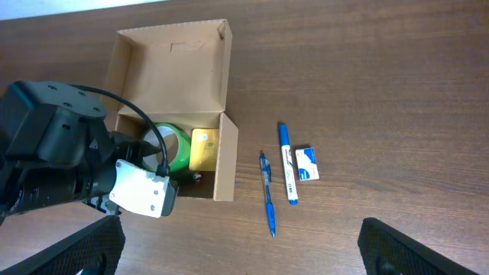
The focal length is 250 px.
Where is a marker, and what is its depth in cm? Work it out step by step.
Pixel: (293, 195)
Edges: (282, 124), (293, 204)
Apparent span = √((293 - 282)² + (204 - 124)²) = 81 px
Actual span ≈ 14.0 cm
Distance = focal length × actual span / apparent span = 250 × 14.0 / 81 = 43.2 cm
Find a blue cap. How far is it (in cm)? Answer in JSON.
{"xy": [283, 127], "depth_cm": 44.5}
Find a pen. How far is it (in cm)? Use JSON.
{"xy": [263, 161], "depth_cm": 44.5}
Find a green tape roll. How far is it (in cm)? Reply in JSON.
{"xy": [177, 144], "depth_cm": 46.6}
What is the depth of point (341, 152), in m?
0.426
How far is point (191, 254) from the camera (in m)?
0.442
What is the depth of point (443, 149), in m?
0.392
